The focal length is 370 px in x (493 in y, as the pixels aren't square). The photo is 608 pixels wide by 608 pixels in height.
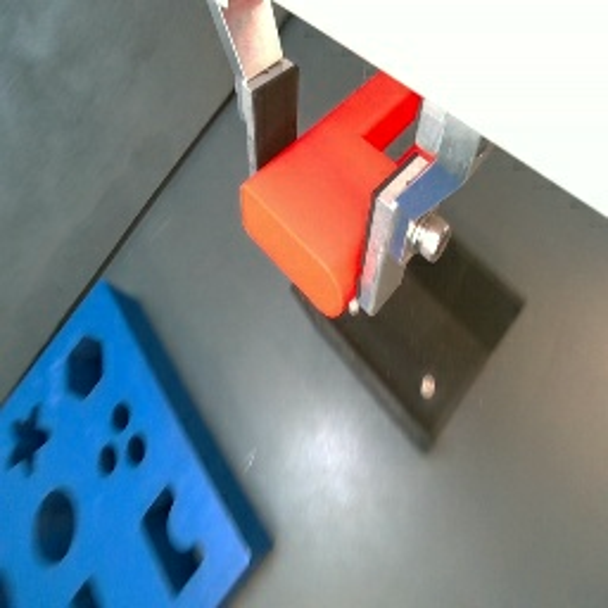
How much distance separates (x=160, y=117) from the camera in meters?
0.385

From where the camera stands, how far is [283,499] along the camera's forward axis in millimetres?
302

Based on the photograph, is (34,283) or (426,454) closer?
(426,454)

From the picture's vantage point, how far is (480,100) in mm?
70

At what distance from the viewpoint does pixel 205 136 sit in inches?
16.07

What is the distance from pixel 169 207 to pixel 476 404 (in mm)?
327

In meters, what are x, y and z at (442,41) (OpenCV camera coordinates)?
(0.028, -0.038, 0.071)

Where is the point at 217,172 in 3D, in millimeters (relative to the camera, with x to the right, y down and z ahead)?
(-84, -107, 393)

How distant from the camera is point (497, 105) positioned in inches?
2.66

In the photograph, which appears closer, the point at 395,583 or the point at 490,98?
the point at 490,98

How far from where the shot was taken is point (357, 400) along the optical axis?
304 millimetres

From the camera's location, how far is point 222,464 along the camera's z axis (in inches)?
12.06

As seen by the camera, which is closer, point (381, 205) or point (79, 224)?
point (381, 205)

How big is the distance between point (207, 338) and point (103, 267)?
0.149 metres

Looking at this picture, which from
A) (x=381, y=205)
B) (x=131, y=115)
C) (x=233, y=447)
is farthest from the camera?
(x=131, y=115)

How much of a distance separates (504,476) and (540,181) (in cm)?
18.0

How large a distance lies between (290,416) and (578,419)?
0.694 ft

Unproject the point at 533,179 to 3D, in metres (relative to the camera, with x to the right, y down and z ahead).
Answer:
(0.196, -0.079, 0.305)

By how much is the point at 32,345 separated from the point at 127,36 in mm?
259

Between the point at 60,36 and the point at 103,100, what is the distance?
5.1 centimetres

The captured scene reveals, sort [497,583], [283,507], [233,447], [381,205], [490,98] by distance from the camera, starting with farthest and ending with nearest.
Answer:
1. [233,447]
2. [283,507]
3. [497,583]
4. [381,205]
5. [490,98]

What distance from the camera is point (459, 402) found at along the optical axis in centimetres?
27.7

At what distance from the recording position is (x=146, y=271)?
15.34 inches
